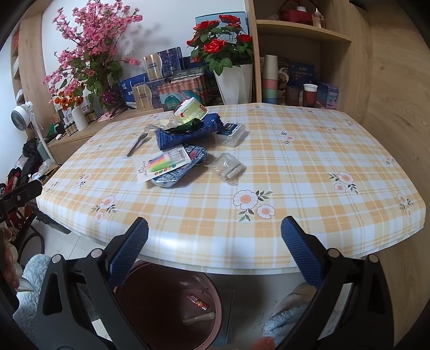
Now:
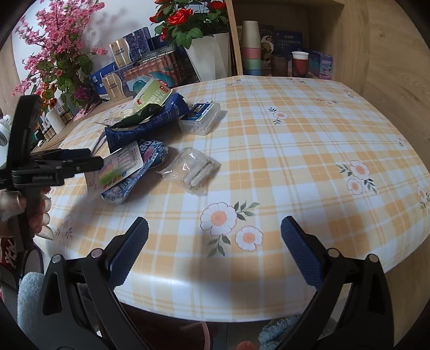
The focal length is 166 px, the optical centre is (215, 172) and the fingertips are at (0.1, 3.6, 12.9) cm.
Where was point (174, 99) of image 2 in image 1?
[214, 117]
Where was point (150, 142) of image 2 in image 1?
[193, 146]
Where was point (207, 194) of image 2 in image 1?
[237, 185]
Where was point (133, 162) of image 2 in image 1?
[182, 159]
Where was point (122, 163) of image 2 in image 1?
[172, 158]
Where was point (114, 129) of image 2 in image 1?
[167, 132]
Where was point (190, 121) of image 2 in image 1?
[224, 136]
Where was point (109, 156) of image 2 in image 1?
[160, 152]
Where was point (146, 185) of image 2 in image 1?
[190, 177]
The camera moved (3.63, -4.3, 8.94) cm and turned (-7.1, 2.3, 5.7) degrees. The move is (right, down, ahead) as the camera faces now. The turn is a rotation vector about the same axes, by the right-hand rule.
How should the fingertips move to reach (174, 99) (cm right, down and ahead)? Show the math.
Match in image 1: (214, 117)
Lens distortion: too large to triangulate
Depth ≈ 24.5 cm
Right of the camera ≈ -6.7 cm
Down from the camera ≈ -11.8 cm
From the fingertips = (right, down, depth) − fingertips = (-6.7, -11.8, 24.5) − (0.1, 3.6, 12.9) = (-6.8, -15.4, 11.6) cm
Between the fingers? no
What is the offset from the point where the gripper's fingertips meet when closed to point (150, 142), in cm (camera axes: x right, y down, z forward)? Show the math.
Match in image 1: (193, 146)
Lens distortion: too large to triangulate
Depth ≈ 24.2 cm
Right of the camera ≈ -10.2 cm
Down from the camera ≈ -4.7 cm
From the fingertips = (right, down, depth) − fingertips = (-10.2, -4.7, 24.2) − (0.1, 3.6, 12.9) = (-10.3, -8.3, 11.3) cm
Between the fingers? no
